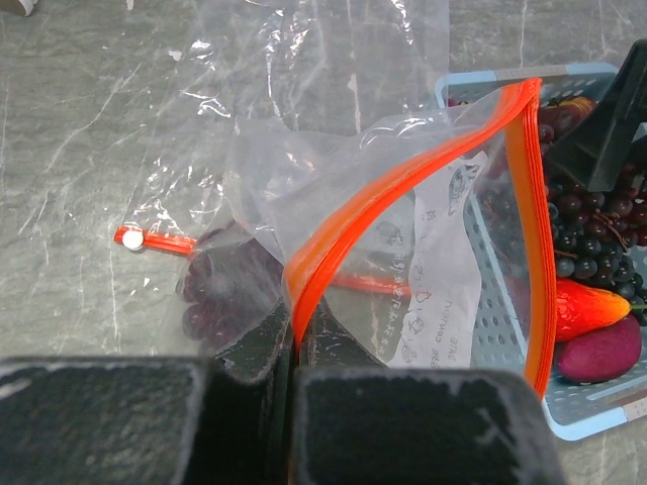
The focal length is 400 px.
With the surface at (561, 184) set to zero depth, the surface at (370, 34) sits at 3.2 inches.
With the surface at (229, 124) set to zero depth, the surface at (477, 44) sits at 3.6 inches.
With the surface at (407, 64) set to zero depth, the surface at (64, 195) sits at -4.3 inches.
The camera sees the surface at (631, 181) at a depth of 13.2 inches.
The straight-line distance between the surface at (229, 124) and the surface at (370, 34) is 7.7 inches.
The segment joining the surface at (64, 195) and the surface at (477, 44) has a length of 18.3 inches.
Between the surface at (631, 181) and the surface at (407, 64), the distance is 9.7 inches.
